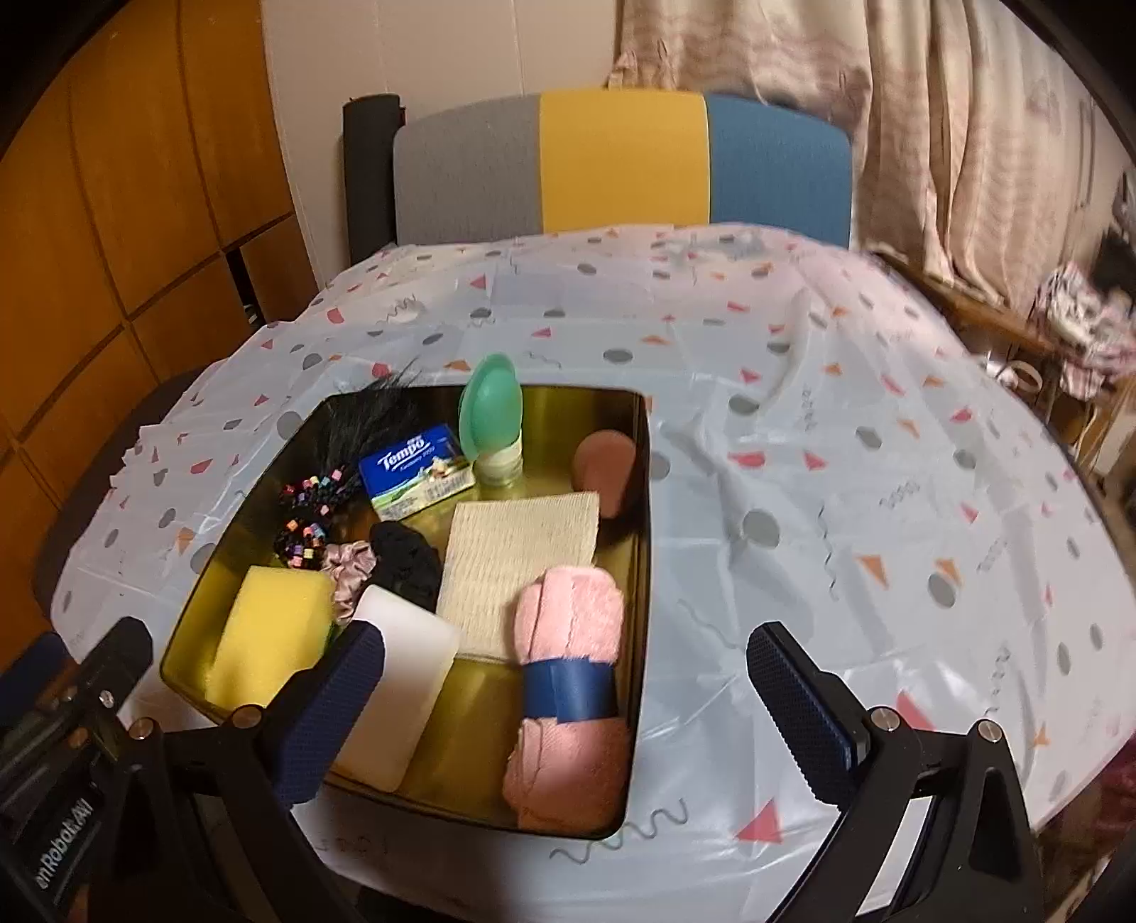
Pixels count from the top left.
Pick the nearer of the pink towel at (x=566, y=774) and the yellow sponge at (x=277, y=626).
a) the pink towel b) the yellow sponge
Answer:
a) the pink towel
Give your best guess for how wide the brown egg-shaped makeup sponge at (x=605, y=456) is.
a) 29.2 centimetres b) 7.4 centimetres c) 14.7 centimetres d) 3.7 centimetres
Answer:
d) 3.7 centimetres
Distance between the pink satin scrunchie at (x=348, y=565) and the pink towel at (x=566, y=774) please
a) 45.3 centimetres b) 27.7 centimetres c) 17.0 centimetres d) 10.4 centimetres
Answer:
c) 17.0 centimetres
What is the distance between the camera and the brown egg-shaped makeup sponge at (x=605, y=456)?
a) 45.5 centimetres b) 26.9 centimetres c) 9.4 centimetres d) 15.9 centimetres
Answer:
b) 26.9 centimetres
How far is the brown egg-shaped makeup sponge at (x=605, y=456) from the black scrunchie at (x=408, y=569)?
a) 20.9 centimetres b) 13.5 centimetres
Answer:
b) 13.5 centimetres
